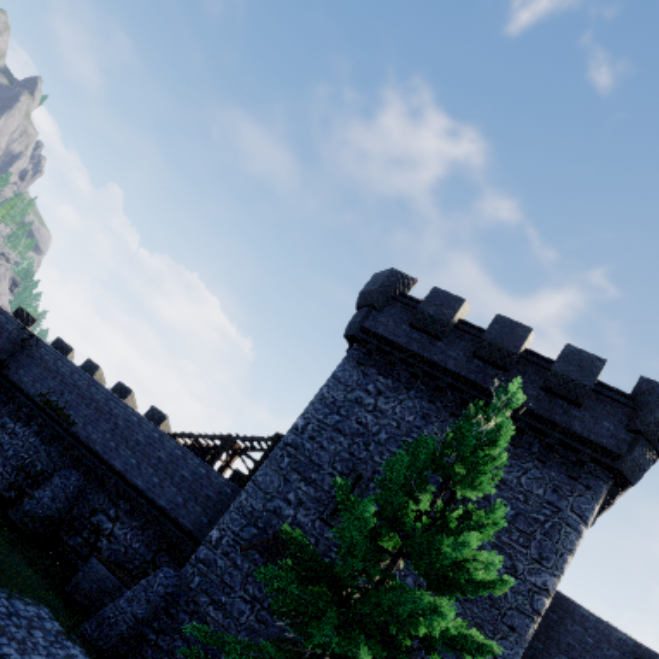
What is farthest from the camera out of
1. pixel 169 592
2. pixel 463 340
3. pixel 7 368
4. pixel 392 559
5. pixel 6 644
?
pixel 7 368

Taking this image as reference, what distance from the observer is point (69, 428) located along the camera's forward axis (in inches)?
990

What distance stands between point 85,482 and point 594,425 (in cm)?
2077

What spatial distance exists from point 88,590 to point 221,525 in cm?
576

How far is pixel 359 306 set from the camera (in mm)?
22591

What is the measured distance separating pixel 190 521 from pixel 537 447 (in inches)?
534

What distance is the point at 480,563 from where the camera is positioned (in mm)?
9049

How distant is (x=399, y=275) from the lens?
73.7 ft

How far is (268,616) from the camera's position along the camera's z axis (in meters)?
16.9

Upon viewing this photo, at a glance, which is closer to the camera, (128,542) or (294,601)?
(294,601)

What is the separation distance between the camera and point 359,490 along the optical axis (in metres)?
18.5

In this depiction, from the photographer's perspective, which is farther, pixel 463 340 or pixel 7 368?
pixel 7 368

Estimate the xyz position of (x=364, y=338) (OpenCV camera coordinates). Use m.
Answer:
(1.31, 0.43, 21.46)

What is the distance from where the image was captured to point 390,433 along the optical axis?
64.4 feet

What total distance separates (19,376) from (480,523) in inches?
1012

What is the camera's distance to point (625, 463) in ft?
57.3

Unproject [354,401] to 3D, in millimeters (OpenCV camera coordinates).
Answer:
(881, 2717, 20531)

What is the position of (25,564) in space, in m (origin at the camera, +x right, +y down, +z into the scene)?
(-10.65, 8.27, 18.20)

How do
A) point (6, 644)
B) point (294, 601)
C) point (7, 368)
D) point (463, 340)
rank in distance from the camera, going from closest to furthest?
point (294, 601) → point (6, 644) → point (463, 340) → point (7, 368)

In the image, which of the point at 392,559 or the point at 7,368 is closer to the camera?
the point at 392,559

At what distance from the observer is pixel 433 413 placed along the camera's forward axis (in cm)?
1984

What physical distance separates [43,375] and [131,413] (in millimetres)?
5895

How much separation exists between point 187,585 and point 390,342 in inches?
440
